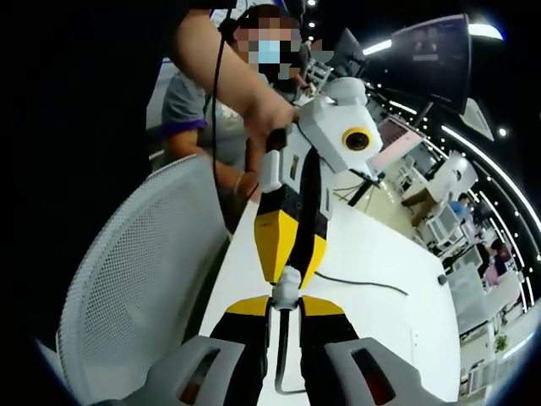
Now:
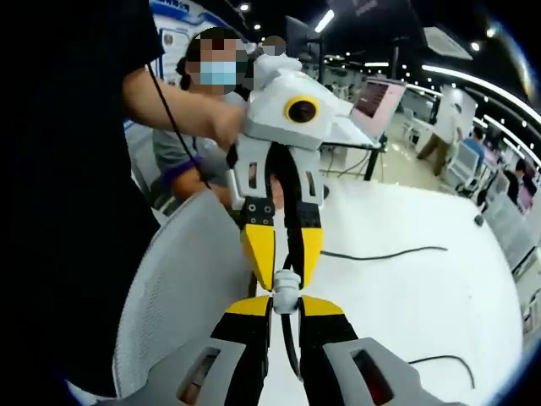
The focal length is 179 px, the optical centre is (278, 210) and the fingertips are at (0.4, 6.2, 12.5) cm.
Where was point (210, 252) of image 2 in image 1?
[185, 220]
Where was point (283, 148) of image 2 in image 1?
[316, 157]
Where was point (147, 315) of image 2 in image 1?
[105, 267]
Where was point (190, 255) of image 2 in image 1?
[166, 216]
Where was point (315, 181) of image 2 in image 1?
[330, 198]
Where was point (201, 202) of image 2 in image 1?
[193, 166]
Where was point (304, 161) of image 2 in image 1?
[327, 178]
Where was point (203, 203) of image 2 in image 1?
[194, 168]
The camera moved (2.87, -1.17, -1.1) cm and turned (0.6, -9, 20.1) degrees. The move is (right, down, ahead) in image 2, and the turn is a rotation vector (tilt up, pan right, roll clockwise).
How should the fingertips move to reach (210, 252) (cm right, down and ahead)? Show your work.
Match in image 1: (185, 220)
Lens distortion: small
Corrected for the turn = (185, 220) rotated by (-0.6, 9, -20.1) degrees = (226, 246)
Shift in x = 226 - 210 = 16 px
Pixels from centre = 226 - 278 = -52 px
Depth = (focal length × move right - pixels from centre × move ahead) / shift = (179 × 2.87 - (-52) × (-1.1)) / 16 = (513.73 - 57.2) / 16 = 456.53 / 16 = 28.5 cm
Right of the camera ≈ -11.9 cm
Down from the camera ≈ 7.3 cm
From the fingertips = (right, down, depth) - fingertips = (-11.9, 7.3, 28.5) - (0.4, 6.2, 12.5) = (-12.3, 1.1, 16.0) cm
Between the fingers? no
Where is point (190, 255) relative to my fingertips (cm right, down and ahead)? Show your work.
Match in image 1: (166, 216)
Lens distortion: too large to triangulate
Estimated depth ≈ 24.7 cm
Right of the camera ≈ -13.7 cm
Down from the camera ≈ 6.9 cm
From the fingertips = (right, down, depth) - fingertips = (-13.7, 6.9, 24.7) - (0.4, 6.2, 12.5) = (-14.1, 0.7, 12.2) cm
Between the fingers? no
